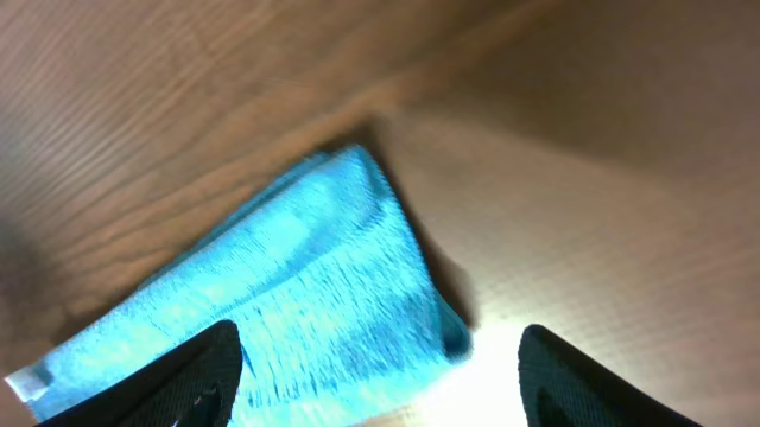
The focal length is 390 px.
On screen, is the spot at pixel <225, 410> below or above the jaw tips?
In the picture, the spot at pixel <225, 410> is below the jaw tips.

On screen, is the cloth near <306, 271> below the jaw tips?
No.

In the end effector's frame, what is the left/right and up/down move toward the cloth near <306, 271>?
It's 1.4 in left and 1.4 in down.

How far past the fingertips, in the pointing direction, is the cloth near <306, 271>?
3.6 in from the fingertips.

